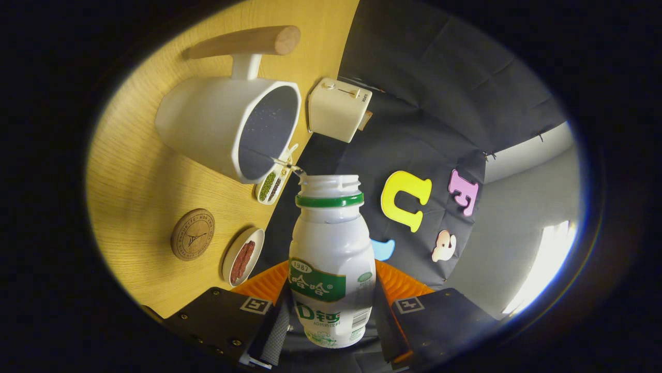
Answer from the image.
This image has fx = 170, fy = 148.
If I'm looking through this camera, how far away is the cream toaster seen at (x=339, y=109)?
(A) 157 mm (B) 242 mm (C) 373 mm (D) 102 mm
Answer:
(C)
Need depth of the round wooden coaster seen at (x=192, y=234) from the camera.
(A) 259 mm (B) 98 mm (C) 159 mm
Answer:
(C)
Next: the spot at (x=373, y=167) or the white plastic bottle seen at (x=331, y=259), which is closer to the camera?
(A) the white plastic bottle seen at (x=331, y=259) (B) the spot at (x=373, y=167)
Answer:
(A)
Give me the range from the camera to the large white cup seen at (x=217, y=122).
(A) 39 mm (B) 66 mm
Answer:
(B)
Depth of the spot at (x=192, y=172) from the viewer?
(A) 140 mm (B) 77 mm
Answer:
(A)
